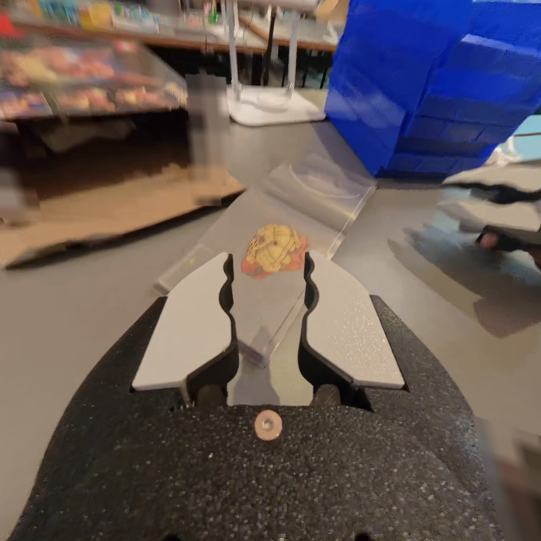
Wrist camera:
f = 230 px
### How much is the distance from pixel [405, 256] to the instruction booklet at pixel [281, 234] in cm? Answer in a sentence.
Between pixel [405, 256] and the instruction booklet at pixel [281, 234], the distance is 17.1 cm.

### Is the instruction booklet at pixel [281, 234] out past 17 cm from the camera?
Yes

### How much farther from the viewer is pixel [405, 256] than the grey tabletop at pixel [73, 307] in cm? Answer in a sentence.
Seen from the camera, pixel [405, 256] lies further off than the grey tabletop at pixel [73, 307] by about 10.1 cm.

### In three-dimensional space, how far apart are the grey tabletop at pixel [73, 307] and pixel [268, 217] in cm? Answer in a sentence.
The actual distance between the grey tabletop at pixel [73, 307] and pixel [268, 217] is close to 20.1 cm.

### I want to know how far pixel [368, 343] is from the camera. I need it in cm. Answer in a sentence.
In camera coordinates, pixel [368, 343] has a depth of 7.3 cm.

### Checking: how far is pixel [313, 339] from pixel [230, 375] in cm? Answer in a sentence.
Taking depth into account, pixel [313, 339] and pixel [230, 375] are 3.0 cm apart.

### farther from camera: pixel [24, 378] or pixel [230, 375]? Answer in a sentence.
For pixel [24, 378] versus pixel [230, 375], the deeper object is pixel [24, 378].

